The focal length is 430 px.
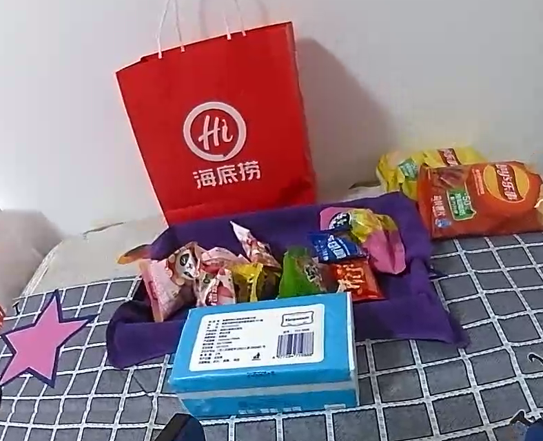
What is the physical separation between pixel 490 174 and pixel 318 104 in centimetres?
28.5

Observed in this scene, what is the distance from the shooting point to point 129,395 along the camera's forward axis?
0.39 m

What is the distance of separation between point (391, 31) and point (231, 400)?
54.7cm

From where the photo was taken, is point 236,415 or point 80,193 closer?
point 236,415

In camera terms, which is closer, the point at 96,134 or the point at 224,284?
the point at 224,284

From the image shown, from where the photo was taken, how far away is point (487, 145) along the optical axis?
2.156ft

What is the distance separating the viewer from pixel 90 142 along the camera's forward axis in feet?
2.27

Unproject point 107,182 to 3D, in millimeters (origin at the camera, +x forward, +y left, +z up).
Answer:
(725, 297, 78)

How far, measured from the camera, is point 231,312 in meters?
0.38

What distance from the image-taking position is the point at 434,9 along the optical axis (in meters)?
0.56

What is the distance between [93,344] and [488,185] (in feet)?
1.75

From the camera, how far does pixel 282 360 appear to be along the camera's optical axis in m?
0.32

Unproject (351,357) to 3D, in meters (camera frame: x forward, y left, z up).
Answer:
(0.305, -0.059, -0.104)

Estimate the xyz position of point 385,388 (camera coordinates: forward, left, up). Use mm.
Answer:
(332, -95, -143)

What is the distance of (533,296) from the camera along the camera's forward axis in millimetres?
377

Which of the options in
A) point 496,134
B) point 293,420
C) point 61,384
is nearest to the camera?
point 293,420

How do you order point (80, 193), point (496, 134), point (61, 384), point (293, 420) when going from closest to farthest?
point (293, 420), point (61, 384), point (496, 134), point (80, 193)

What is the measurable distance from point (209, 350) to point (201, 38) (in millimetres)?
471

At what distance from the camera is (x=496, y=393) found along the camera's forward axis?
0.29m

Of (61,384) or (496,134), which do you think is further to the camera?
(496,134)

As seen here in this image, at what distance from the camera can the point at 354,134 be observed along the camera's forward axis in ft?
2.19

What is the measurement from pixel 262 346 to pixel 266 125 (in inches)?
12.06

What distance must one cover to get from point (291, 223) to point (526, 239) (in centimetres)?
30.8
